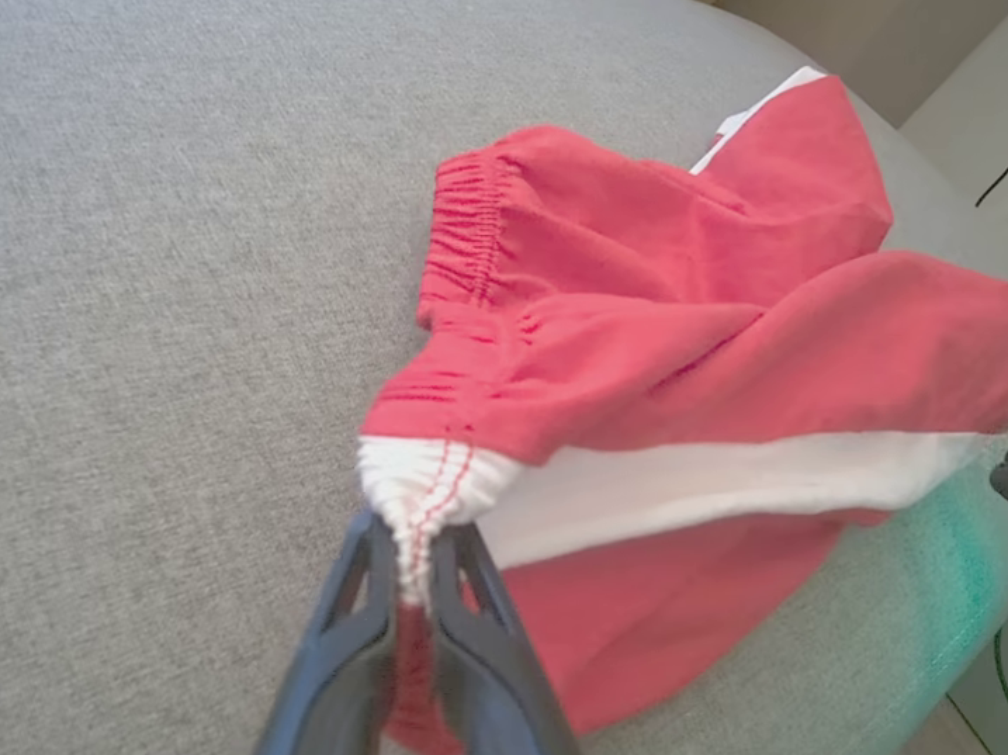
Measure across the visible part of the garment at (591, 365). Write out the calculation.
Actual span ≈ 15.5 cm
Edge pixels: (437, 171), (779, 601)
Span in the image = √((779 − 437)² + (601 − 171)²) = 549 px
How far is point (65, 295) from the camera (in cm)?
15.9
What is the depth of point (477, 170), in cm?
19.2
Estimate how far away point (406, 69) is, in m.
0.27
